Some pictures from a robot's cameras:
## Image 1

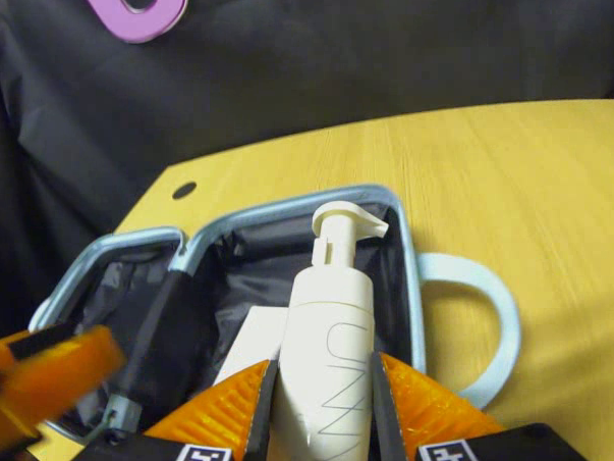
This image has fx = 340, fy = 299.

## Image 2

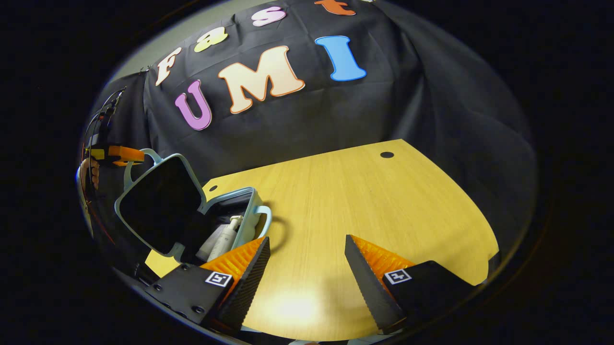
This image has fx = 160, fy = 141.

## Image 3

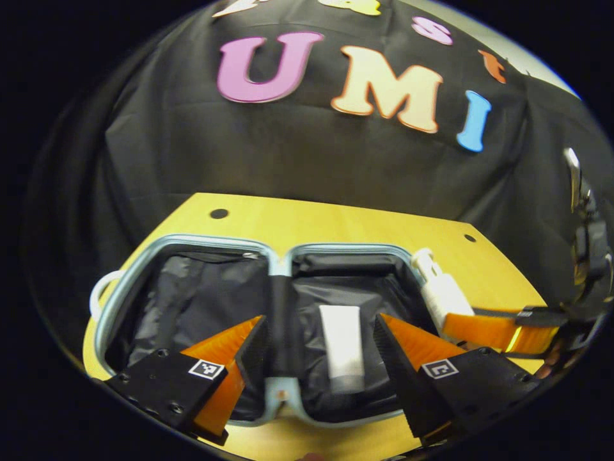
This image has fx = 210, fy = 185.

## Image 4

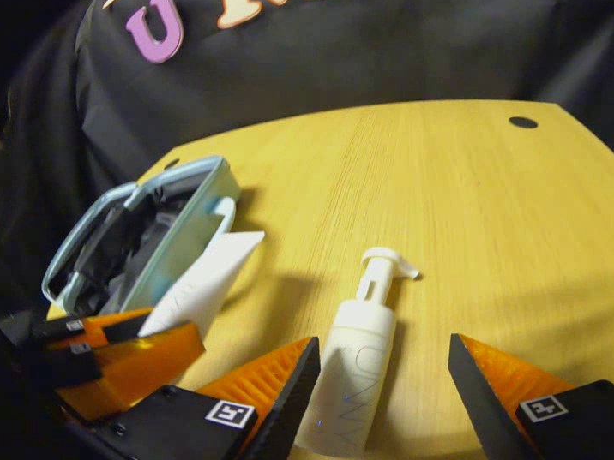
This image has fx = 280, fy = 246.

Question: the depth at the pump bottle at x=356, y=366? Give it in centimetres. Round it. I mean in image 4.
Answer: Seen from the camera, the pump bottle at x=356, y=366 lies at a depth of 15 cm.

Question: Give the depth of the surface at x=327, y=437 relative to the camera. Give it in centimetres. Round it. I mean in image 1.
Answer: From the look of it, the surface at x=327, y=437 is 10 cm from the camera.

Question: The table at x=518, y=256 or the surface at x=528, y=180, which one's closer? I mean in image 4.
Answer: Of the surface at x=528, y=180 and the table at x=518, y=256, the shallower in depth is the table at x=518, y=256.

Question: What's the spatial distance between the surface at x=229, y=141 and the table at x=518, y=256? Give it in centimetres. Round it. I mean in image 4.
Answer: Measured point to point, the surface at x=229, y=141 and the table at x=518, y=256 are 70 cm apart.

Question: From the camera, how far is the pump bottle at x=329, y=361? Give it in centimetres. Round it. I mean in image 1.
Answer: The pump bottle at x=329, y=361 appears at a camera distance of 13 cm.

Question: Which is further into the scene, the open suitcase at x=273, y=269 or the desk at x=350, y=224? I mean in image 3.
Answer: Seen from the camera, of the open suitcase at x=273, y=269 and the desk at x=350, y=224 the further one is the desk.

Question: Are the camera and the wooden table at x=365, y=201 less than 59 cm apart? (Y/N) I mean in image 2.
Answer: Y

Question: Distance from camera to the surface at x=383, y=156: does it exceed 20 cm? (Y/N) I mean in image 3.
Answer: Y

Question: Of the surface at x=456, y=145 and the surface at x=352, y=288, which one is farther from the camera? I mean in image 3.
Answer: Of the two, the surface at x=352, y=288 and the surface at x=456, y=145, the farther is the surface at x=456, y=145.

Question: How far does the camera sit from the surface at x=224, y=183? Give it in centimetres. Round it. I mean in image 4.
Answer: The surface at x=224, y=183 appears at a camera distance of 37 cm.

